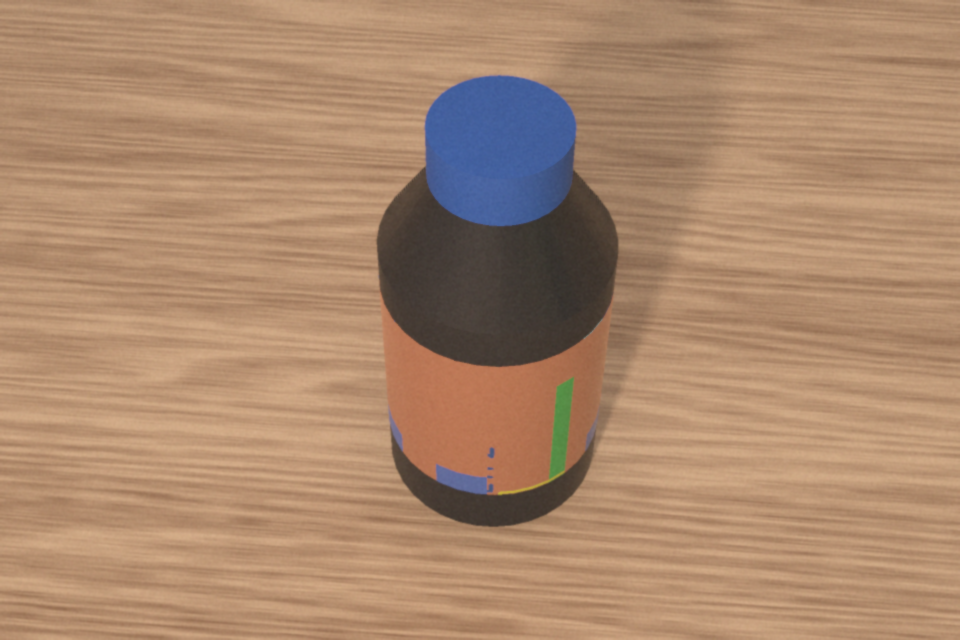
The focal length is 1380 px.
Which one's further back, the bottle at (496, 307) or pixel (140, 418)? pixel (140, 418)
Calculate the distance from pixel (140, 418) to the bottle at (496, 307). 4.9 inches
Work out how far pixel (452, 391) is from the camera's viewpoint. 11.8 inches
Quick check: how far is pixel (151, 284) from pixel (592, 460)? 5.3 inches
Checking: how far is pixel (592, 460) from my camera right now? 13.9 inches
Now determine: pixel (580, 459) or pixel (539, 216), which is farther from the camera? pixel (580, 459)
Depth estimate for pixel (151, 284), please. 15.3 inches
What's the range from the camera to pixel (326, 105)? 17.2 inches
